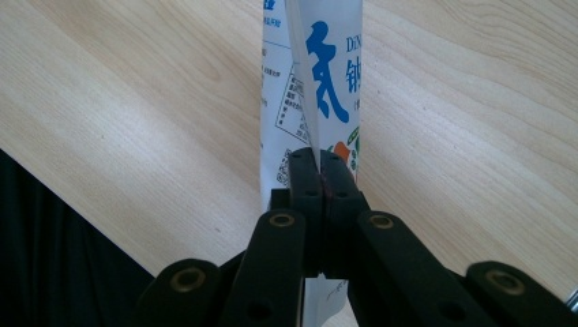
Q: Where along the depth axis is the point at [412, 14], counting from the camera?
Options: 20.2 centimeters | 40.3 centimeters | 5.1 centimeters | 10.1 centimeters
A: 20.2 centimeters
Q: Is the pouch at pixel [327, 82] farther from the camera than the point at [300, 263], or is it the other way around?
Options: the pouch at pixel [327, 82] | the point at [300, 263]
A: the pouch at pixel [327, 82]
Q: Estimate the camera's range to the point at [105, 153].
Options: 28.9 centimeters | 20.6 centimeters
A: 20.6 centimeters
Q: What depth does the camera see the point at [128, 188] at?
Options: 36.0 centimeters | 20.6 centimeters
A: 20.6 centimeters
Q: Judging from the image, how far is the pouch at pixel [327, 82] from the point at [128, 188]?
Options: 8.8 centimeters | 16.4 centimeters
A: 16.4 centimeters
